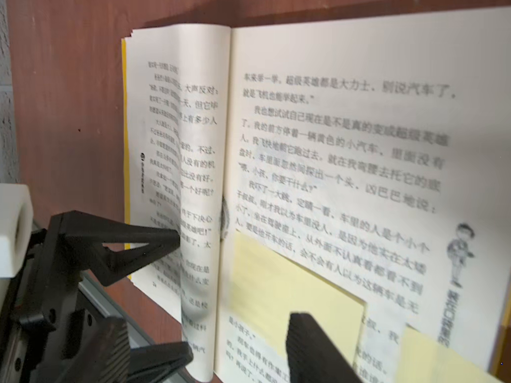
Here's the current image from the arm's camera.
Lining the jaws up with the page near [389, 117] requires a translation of 0.071 m to the right and 0.038 m up.
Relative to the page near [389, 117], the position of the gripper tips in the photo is lower.
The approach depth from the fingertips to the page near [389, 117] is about 0.062 m.
